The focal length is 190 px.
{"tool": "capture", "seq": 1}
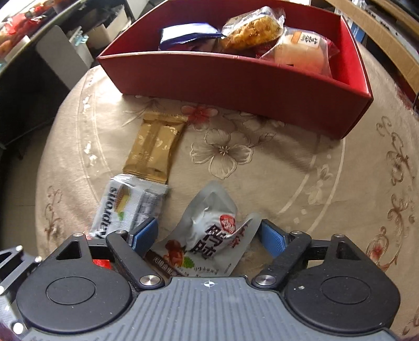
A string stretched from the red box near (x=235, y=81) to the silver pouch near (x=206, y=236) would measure 127 mm.
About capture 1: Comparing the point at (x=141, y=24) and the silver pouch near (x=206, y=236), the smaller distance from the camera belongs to the silver pouch near (x=206, y=236).
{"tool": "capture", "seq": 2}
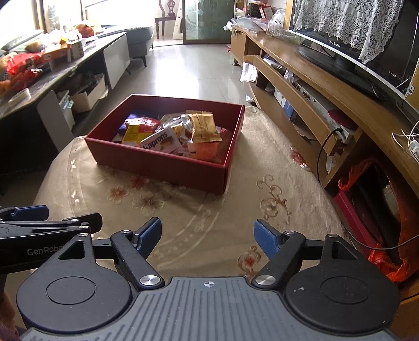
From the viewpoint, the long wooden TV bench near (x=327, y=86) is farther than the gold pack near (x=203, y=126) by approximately 87 mm.
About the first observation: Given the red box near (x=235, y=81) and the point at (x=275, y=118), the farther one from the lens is the point at (x=275, y=118).
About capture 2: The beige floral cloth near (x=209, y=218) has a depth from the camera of 299 mm.
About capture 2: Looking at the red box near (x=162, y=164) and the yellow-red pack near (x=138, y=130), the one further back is the yellow-red pack.
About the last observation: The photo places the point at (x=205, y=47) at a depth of 2003 mm.
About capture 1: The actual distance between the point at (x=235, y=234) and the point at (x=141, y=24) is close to 286 mm.
